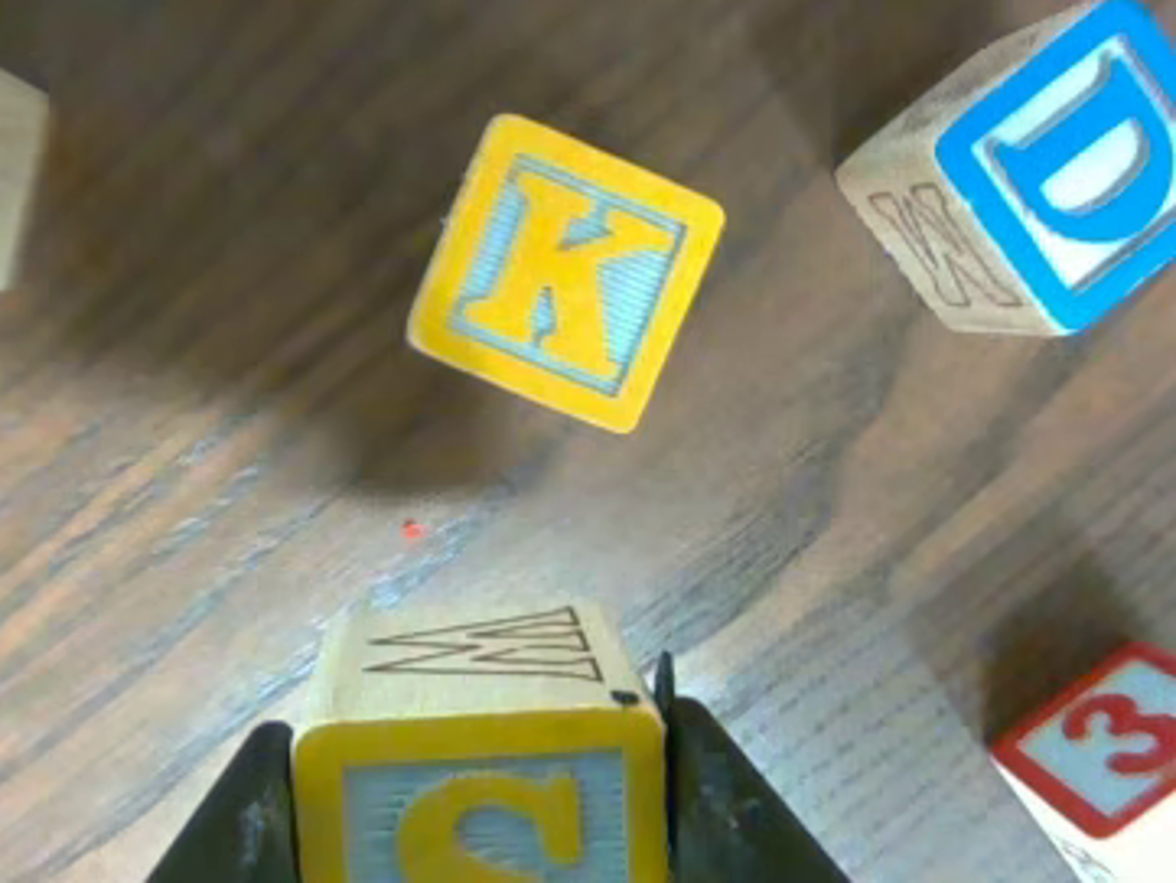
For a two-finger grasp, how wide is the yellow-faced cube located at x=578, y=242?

I'd estimate 0.030 m.

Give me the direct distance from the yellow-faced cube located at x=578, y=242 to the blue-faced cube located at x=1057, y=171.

I get 0.058 m.

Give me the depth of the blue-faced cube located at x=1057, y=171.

Around 0.126 m.

